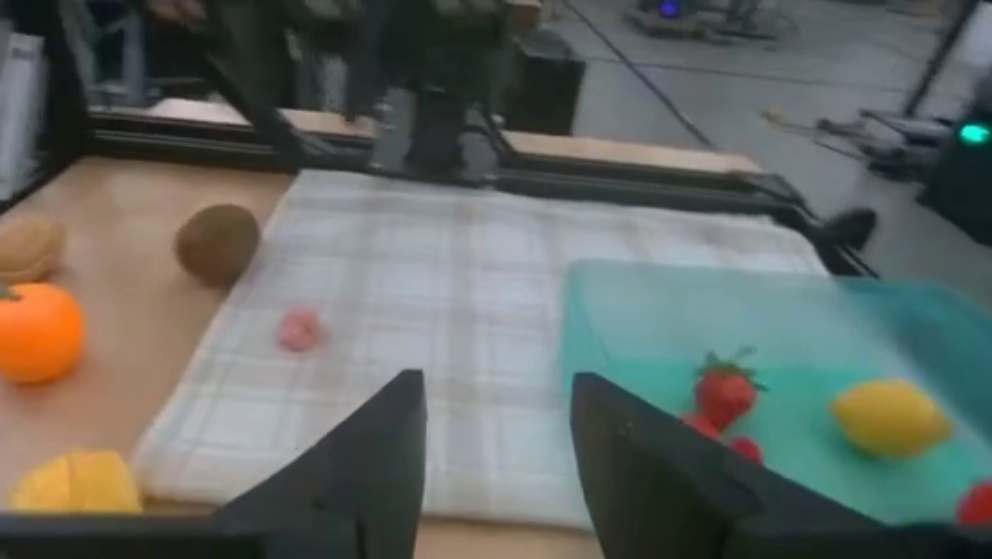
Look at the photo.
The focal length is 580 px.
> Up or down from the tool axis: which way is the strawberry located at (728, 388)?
Down
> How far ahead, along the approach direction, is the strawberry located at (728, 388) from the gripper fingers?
Approx. 198 mm
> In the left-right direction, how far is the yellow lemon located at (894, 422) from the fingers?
Right: 238 mm
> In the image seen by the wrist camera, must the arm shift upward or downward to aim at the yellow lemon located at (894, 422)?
Down
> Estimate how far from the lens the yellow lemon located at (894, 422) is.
Approx. 312 mm
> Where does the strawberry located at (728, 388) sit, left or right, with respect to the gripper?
Right
